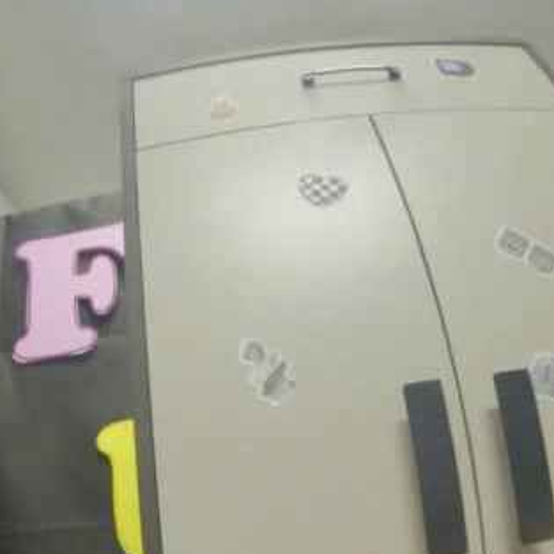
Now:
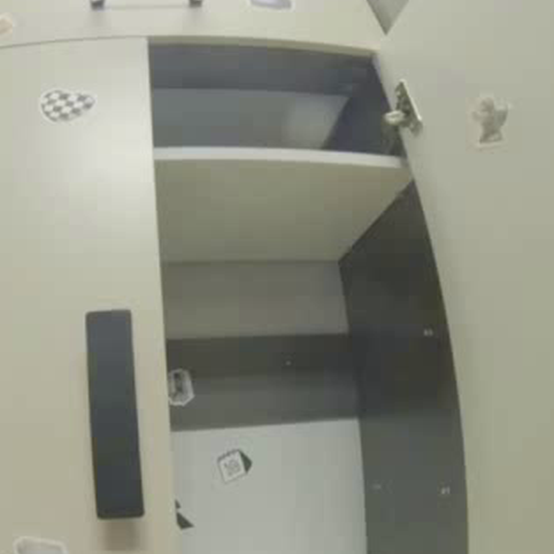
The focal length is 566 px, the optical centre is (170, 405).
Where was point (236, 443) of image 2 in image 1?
hidden
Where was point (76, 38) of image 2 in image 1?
[305, 118]
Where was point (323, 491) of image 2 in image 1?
out of view
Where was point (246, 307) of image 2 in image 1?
hidden
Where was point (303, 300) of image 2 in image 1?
hidden
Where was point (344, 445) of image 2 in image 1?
out of view
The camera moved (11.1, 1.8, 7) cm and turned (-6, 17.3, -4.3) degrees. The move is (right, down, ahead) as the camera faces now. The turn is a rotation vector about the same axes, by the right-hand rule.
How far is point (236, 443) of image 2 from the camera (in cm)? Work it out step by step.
Match in image 1: hidden, so can't triangulate
Depth ≈ 71.8 cm
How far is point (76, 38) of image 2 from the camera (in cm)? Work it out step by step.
Match in image 1: (305, 118)
Lens distortion: too large to triangulate
Depth ≈ 46.6 cm
